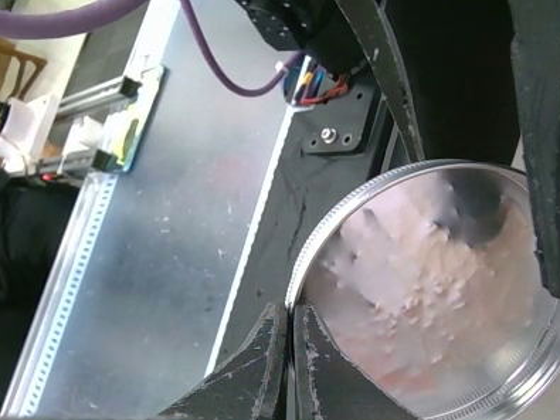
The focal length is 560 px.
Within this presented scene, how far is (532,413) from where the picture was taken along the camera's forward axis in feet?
0.952

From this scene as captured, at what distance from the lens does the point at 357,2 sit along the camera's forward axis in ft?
0.484

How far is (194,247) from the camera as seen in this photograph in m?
0.595

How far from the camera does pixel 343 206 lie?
0.139 m

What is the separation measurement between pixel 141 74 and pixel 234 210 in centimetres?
41.6

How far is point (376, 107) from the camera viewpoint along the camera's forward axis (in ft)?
1.508

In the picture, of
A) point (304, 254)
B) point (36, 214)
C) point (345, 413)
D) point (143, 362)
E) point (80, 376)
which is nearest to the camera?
point (345, 413)

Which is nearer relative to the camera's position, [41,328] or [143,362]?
[143,362]

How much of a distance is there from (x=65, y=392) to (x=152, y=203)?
0.862 ft

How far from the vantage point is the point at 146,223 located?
70.1cm

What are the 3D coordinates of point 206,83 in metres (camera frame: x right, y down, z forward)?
(-0.092, -0.159, 0.715)

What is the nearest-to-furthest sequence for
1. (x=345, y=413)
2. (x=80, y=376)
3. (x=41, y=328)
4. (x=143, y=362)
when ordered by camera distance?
1. (x=345, y=413)
2. (x=143, y=362)
3. (x=80, y=376)
4. (x=41, y=328)

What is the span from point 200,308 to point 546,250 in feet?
1.488

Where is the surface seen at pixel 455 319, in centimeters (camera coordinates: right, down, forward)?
(4.9, 3.1, 15.2)

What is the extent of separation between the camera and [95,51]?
3.668 m

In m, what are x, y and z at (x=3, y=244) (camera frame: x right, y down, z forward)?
(-0.500, 0.064, 1.022)

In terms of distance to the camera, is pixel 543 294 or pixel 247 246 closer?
pixel 543 294

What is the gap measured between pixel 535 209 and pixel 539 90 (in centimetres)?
3.0

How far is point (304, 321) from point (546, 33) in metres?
0.076

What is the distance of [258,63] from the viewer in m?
0.636

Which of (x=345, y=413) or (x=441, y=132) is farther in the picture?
(x=441, y=132)

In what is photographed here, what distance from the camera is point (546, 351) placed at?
0.156 m

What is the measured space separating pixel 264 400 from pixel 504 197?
9.2 cm
